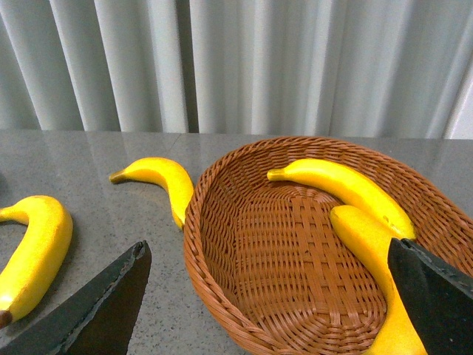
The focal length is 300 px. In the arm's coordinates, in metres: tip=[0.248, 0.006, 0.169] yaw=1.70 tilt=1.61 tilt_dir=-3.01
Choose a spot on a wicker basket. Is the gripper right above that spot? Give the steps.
Wicker basket: at (273, 274)
Going straight down, the gripper lands: below the image
Gap right in the image ≈ 0.022 m
Gap up in the image ≈ 0.127 m
Image right, in the arm's axes = (cos(yaw), sin(yaw)) = (cos(1.70), sin(1.70)) = (-0.129, 0.992)
Image up, in the arm's axes = (-sin(yaw), cos(yaw)) = (-0.992, -0.129)
Move = gap right × image right + gap up × image up = 0.022 × (-0.129, 0.992) + 0.127 × (-0.992, -0.129) = (-0.129, 0.005) m
New position = tip + move = (0.248, 0.006) + (-0.129, 0.005) = (0.119, 0.011) m
Length of the move = √((-0.129)² + 0.005²) = 0.129 m
Lined up (within 0.02 m)? 0.129 ≥ 0.02, so no
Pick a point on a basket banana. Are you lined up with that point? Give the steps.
Basket banana: at (334, 177)
Going straight down, the gripper lands: below the image
Gap right in the image ≈ 0.111 m
Gap up in the image ≈ 0.254 m
Image right, in the arm's axes = (cos(yaw), sin(yaw)) = (cos(1.70), sin(1.70)) = (-0.129, 0.992)
Image up, in the arm's axes = (-sin(yaw), cos(yaw)) = (-0.992, -0.129)
Move = gap right × image right + gap up × image up = 0.111 × (-0.129, 0.992) + 0.254 × (-0.992, -0.129) = (-0.266, 0.077) m
New position = tip + move = (0.248, 0.006) + (-0.266, 0.077) = (-0.018, 0.083) m
Length of the move = √((-0.266)² + 0.077²) = 0.277 m
Lined up (within 0.02 m)? 0.277 ≥ 0.02, so no
